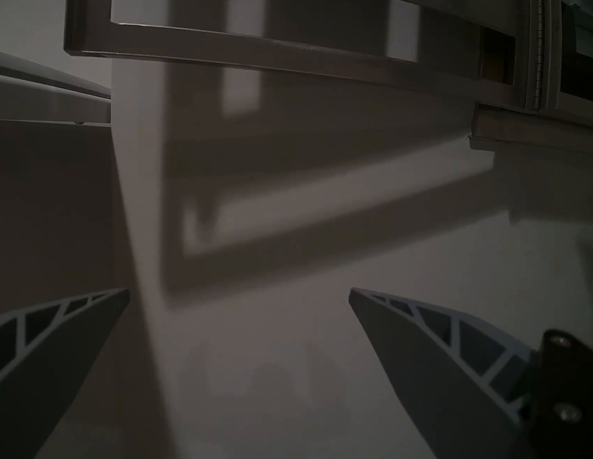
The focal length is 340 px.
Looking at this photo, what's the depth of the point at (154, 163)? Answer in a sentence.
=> Along the camera's viewing axis, the point at (154, 163) is 23.8 cm out.
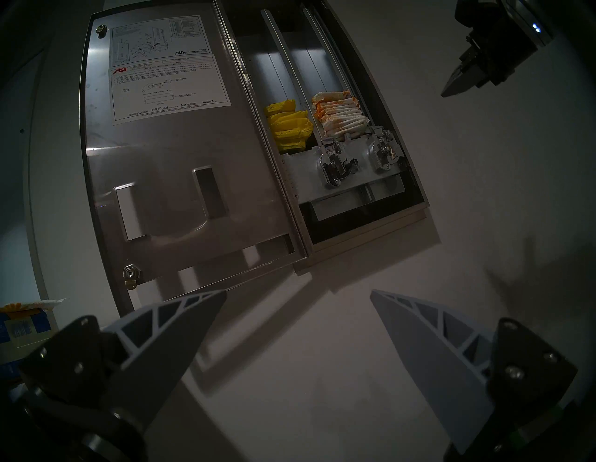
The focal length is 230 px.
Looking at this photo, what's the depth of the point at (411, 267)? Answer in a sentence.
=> Along the camera's viewing axis, the point at (411, 267) is 49.8 cm out.
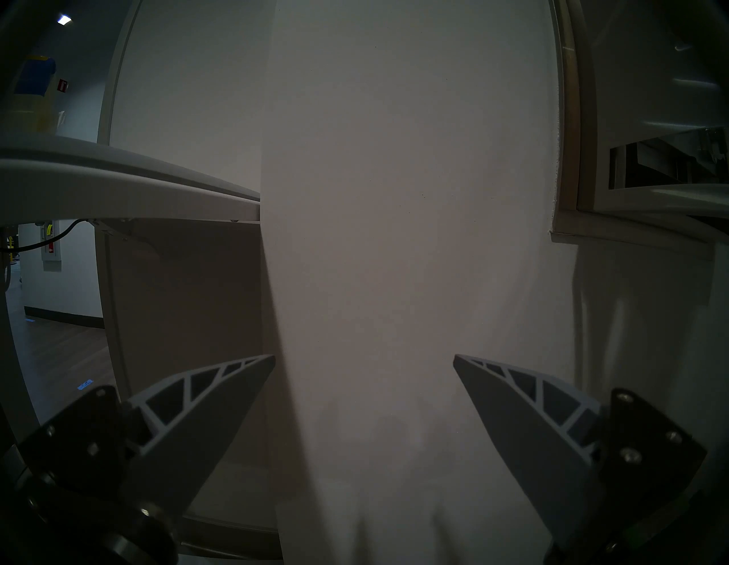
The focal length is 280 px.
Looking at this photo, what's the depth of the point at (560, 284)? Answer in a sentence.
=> Along the camera's viewing axis, the point at (560, 284) is 27.1 cm out.
